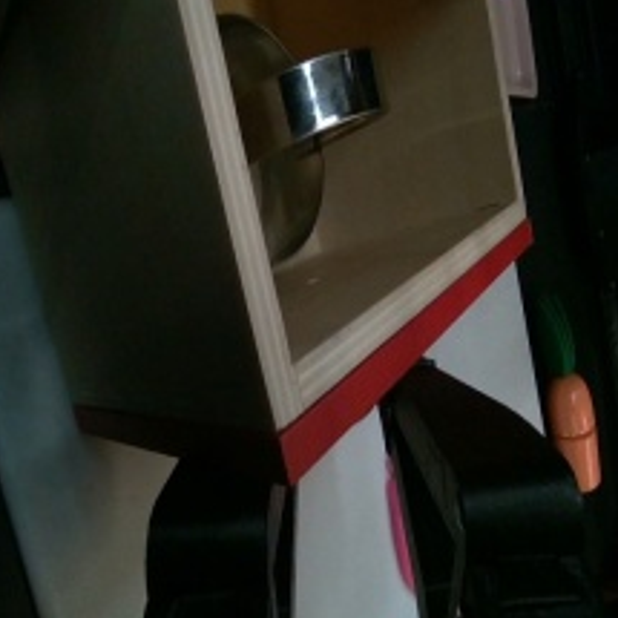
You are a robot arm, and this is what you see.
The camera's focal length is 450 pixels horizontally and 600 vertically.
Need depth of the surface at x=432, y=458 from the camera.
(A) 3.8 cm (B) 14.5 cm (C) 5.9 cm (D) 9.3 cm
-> (D) 9.3 cm
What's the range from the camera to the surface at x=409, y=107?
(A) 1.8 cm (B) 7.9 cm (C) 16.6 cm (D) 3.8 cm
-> (C) 16.6 cm
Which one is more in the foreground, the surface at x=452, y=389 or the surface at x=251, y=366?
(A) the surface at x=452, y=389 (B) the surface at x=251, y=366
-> (B) the surface at x=251, y=366
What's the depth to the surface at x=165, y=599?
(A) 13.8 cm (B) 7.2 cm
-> (B) 7.2 cm
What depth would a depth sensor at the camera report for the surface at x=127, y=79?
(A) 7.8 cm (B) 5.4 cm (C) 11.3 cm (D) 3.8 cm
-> (A) 7.8 cm
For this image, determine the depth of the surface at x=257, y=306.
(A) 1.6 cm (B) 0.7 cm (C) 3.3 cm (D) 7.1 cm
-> (D) 7.1 cm
